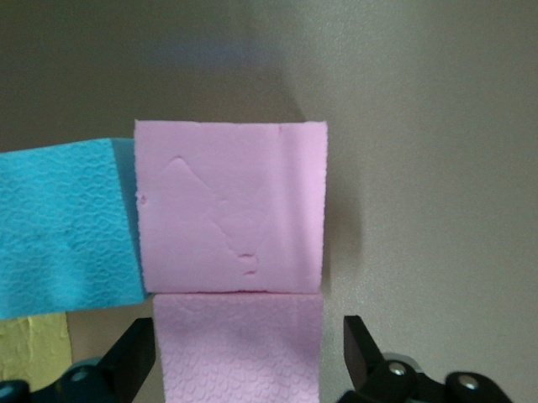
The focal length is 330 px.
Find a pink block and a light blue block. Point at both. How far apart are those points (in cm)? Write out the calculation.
Pink block: pixel (238, 346), depth ≈ 11.8 cm
Light blue block: pixel (63, 227), depth ≈ 11.1 cm
Offset in the image plane ≈ 7.4 cm
Depth offset = 11.8 - 11.1 = 0.7 cm
Total distance = √(offset in the image plane² + depth offset²) = √(7.4² + 0.7²) = 7.4 cm
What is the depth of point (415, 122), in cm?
16.4
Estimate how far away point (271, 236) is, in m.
0.110
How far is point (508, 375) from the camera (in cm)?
18.4
